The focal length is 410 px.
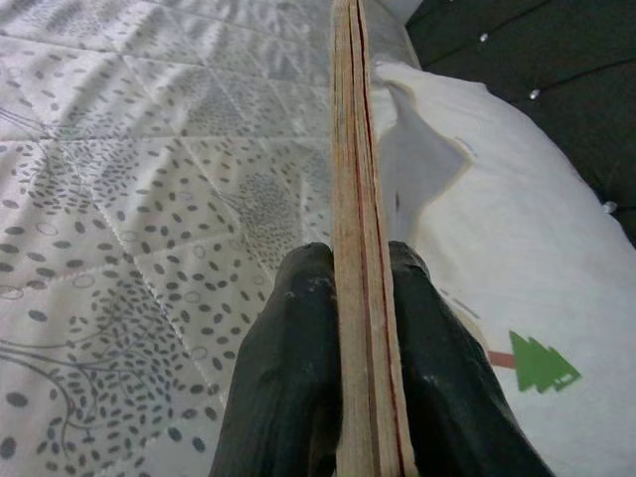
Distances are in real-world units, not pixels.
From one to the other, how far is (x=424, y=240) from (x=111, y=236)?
242mm

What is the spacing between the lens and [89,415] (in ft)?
0.660

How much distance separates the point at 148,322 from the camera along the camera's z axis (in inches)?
9.66

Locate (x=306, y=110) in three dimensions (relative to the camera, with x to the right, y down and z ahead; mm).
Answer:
(-17, -172, 543)

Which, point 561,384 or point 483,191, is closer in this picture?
point 561,384

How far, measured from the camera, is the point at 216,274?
0.296 metres

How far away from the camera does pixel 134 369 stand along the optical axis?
0.741ft

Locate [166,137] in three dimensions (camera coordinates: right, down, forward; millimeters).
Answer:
(-131, -87, 346)

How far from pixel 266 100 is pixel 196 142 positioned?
0.155m

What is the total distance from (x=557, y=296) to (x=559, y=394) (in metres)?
0.075

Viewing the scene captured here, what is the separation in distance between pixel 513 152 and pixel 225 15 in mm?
420

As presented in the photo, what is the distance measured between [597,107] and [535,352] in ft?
1.711

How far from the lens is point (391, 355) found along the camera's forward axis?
0.060 meters

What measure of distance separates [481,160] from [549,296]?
15.0 cm

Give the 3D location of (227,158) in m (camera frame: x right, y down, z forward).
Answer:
(-0.087, -0.076, 0.381)

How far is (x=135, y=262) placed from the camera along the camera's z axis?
10.32 inches

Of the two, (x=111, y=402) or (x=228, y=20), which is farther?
(x=228, y=20)

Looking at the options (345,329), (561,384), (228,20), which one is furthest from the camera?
(228,20)

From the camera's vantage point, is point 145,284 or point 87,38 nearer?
point 145,284

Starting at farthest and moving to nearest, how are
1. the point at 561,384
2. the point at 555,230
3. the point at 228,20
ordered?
the point at 228,20
the point at 555,230
the point at 561,384

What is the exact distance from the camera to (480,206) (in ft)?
1.152

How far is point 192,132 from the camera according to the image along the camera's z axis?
371 millimetres

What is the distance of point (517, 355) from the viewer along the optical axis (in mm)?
266
